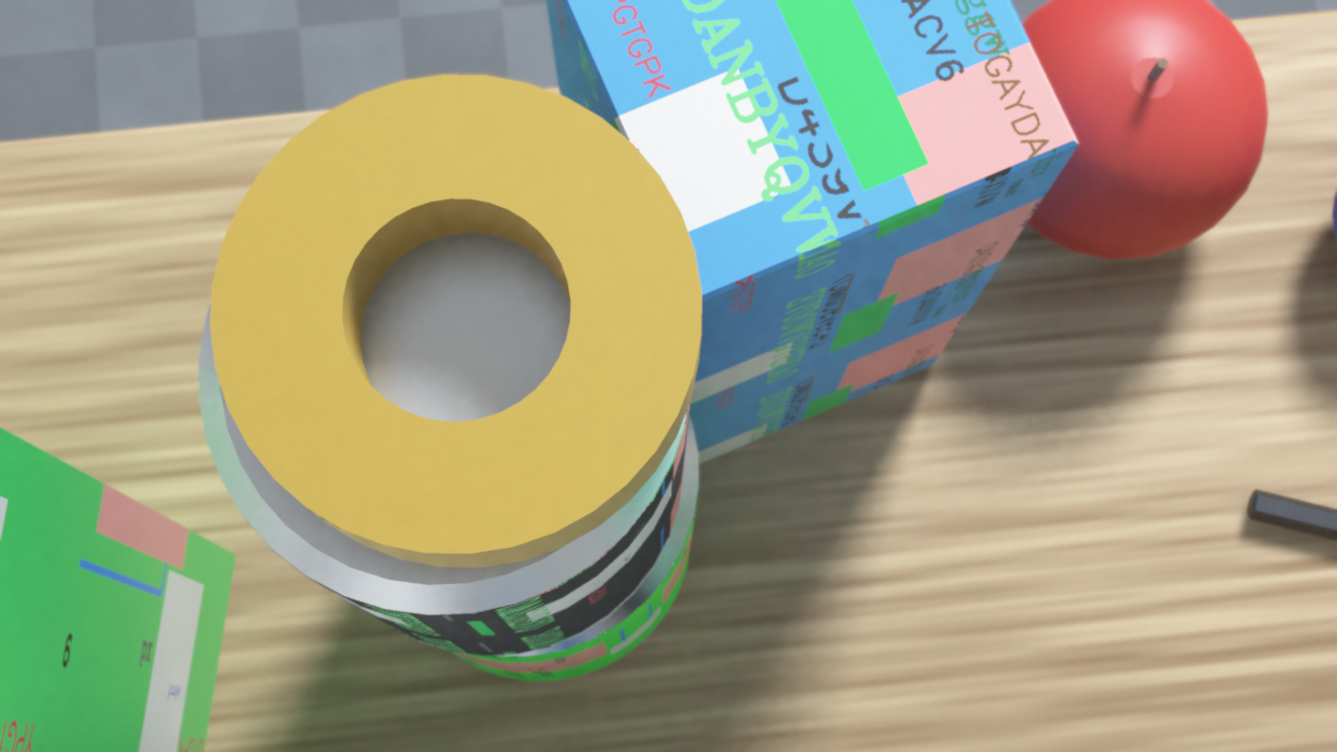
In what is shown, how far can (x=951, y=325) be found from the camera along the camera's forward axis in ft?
1.60

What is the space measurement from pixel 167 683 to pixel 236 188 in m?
0.14

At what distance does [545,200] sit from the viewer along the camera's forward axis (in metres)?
0.30

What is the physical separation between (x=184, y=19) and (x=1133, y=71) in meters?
0.81

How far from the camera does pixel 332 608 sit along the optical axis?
52.7cm

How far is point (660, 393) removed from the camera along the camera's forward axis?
295 mm

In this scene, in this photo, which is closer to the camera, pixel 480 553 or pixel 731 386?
pixel 480 553

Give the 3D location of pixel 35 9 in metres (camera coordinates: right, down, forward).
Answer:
(-0.354, -0.206, 1.189)

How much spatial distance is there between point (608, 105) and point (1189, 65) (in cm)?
19.1

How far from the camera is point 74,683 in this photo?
0.40 meters

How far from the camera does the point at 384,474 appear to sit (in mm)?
292

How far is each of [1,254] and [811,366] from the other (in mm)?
221

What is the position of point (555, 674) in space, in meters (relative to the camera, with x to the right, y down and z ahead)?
(-0.026, 0.069, 0.493)

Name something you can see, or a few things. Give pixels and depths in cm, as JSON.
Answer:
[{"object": "box", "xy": [823, 177], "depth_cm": 35.0}]

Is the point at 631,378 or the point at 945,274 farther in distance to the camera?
the point at 945,274

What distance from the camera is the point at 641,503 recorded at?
0.31 meters

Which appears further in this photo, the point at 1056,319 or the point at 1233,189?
the point at 1056,319

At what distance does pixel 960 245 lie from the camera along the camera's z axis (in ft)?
1.30
